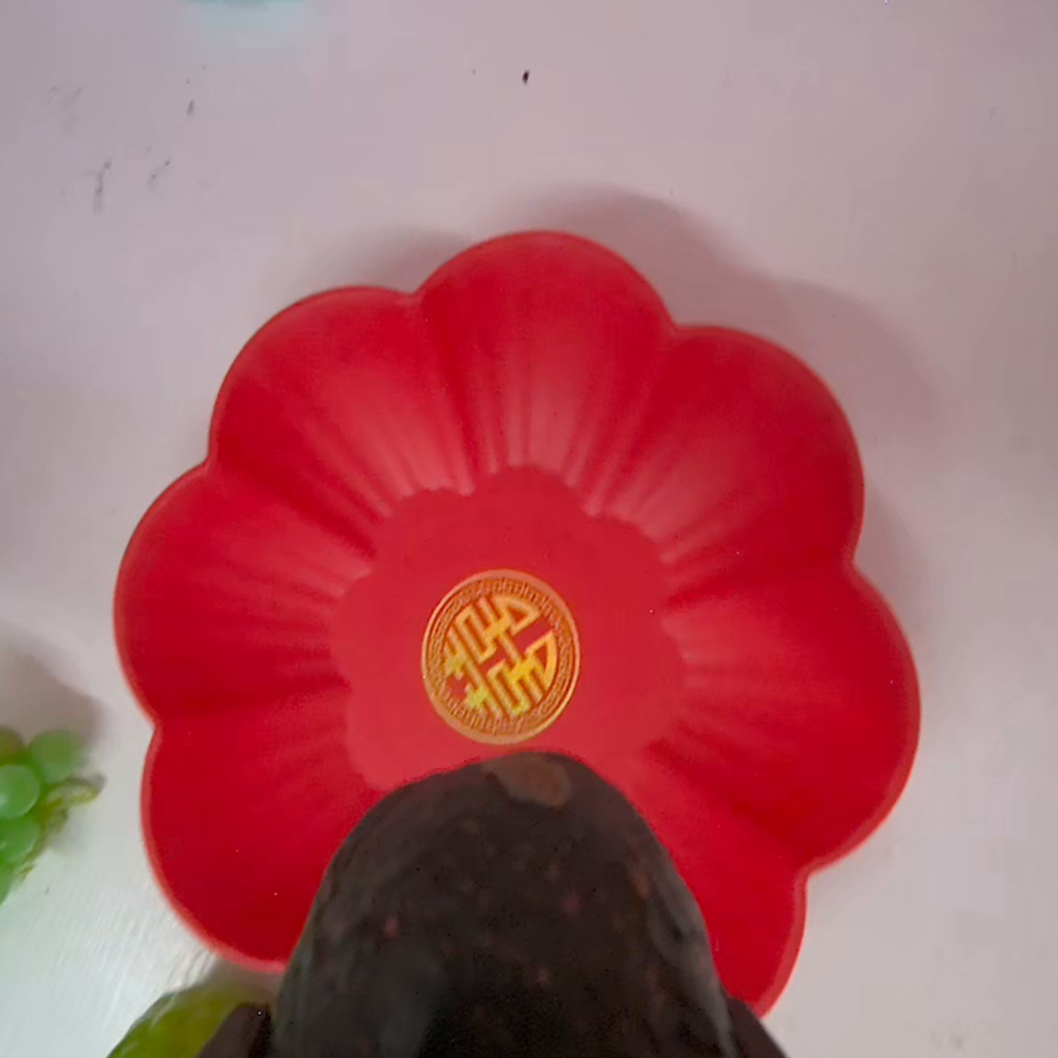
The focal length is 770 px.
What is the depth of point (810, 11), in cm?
29.9
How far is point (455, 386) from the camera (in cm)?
28.2
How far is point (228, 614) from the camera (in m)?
0.29
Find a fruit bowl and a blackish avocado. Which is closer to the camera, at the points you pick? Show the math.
Fruit bowl: pixel (503, 398), depth ≈ 28.6 cm
Blackish avocado: pixel (503, 992), depth ≈ 6.7 cm
Comparison: 6.7 < 28.6
Closer: blackish avocado
